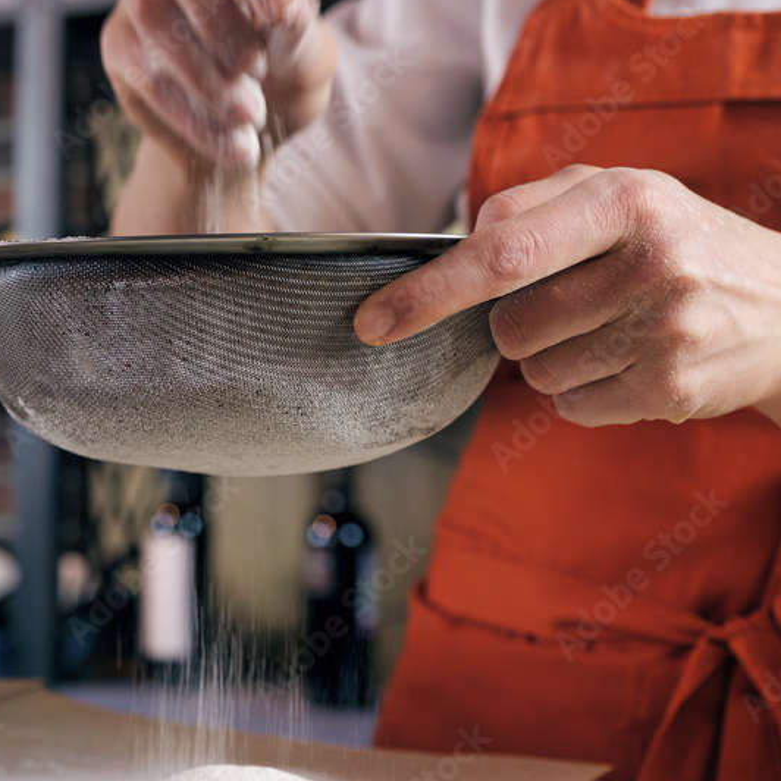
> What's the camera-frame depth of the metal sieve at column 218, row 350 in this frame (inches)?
27.3 inches
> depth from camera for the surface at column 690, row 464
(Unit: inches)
34.1 inches
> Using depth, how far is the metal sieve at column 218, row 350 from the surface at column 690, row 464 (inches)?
11.7 inches
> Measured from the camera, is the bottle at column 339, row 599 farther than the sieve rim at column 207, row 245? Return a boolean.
True
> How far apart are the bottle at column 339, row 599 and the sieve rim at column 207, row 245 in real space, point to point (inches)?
35.0 inches
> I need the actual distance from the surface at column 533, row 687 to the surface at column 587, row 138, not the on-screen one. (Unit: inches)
11.4 inches
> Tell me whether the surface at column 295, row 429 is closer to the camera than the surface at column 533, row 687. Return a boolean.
True
